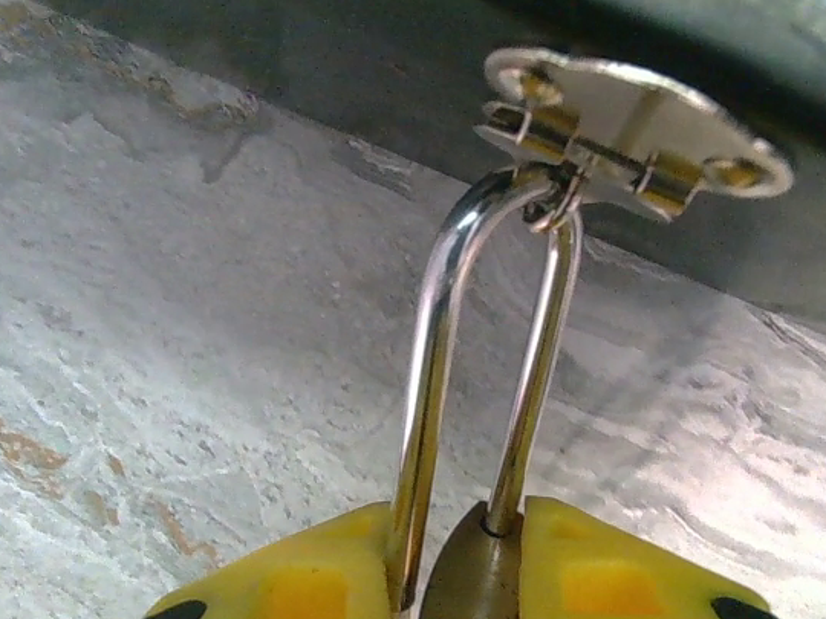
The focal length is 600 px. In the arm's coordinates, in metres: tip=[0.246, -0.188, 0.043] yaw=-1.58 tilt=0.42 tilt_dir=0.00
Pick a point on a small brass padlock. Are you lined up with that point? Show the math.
Small brass padlock: pixel (474, 607)
Where the gripper would land: (451, 538)
Offset right in the image ≈ 0.003 m
Offset up in the image ≈ -0.003 m
Image right, in the arm's axes = (cos(yaw), sin(yaw)) = (cos(-1.58), sin(-1.58)) = (-0.009, -1.000)
Image up, in the arm's axes = (-sin(yaw), cos(yaw)) = (1.000, -0.009)
Move = offset right × image right + offset up × image up = 0.003 × (-0.009, -1.000) + (-0.003) × (1.000, -0.009) = (-0.003, -0.003) m
Target = tip + move = (0.246, -0.188) + (-0.003, -0.003) = (0.243, -0.191) m
Length of the move = √((-0.003)² + (-0.003)²) = 0.004 m
Lined up (within 0.02 m)? 0.004 < 0.02, so yes
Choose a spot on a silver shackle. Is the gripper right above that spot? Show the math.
Silver shackle: pixel (439, 329)
Where the gripper would land: (451, 538)
Offset right in the image ≈ -0.001 m
Offset up in the image ≈ 0.034 m
Image right, in the arm's axes = (cos(yaw), sin(yaw)) = (cos(-1.58), sin(-1.58)) = (-0.009, -1.000)
Image up, in the arm's axes = (-sin(yaw), cos(yaw)) = (1.000, -0.009)
Move = offset right × image right + offset up × image up = -0.001 × (-0.009, -1.000) + 0.034 × (1.000, -0.009) = (0.034, 0.001) m
Target = tip + move = (0.246, -0.188) + (0.034, 0.001) = (0.280, -0.187) m
Length of the move = √(0.034² + 0.001²) = 0.034 m
Lined up (within 0.02 m)? 0.034 ≥ 0.02, so no
